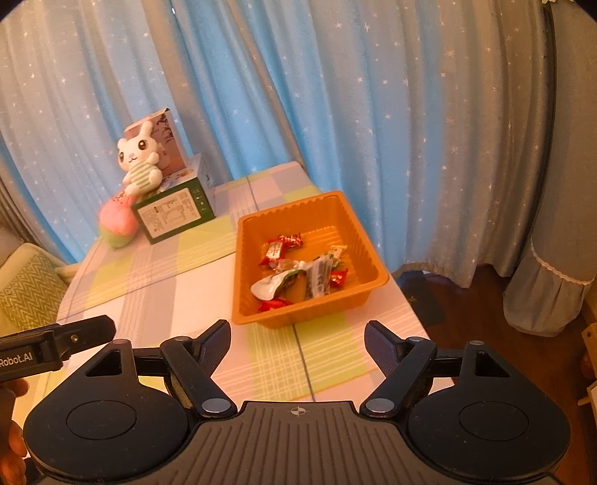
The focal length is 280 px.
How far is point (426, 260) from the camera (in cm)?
131.9
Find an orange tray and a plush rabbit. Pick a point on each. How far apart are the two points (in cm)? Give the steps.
Orange tray: at (324, 219), depth ≈ 57.1 cm
Plush rabbit: at (137, 154), depth ≈ 60.6 cm
Offset in the image plane ≈ 50.8 cm
Depth offset = 60.6 − 57.1 = 3.5 cm
Distance = √(offset in the image plane² + depth offset²) = √(50.8² + 3.5²) = 50.9 cm
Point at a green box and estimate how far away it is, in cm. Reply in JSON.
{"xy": [181, 204], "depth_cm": 67.6}
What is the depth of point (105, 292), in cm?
59.8
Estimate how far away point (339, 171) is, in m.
1.025
